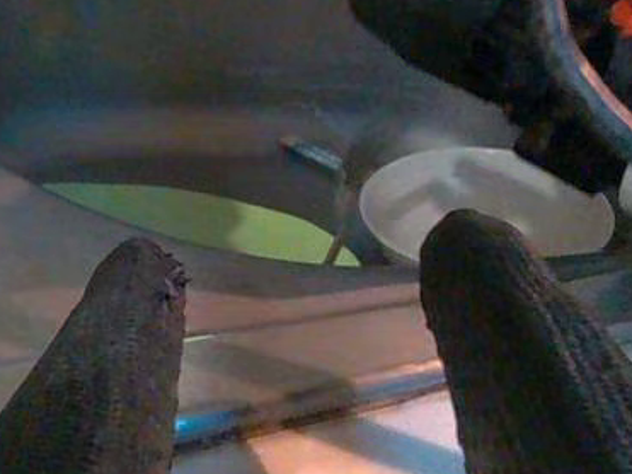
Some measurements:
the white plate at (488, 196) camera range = 52.5 centimeters.
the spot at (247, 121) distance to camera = 54.2 centimeters.
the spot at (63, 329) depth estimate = 7.7 centimeters.
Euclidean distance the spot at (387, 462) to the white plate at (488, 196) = 42.2 centimeters.
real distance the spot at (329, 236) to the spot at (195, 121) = 14.1 centimeters.
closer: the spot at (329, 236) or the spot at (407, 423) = The spot at (407, 423).
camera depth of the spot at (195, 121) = 51.8 centimeters.
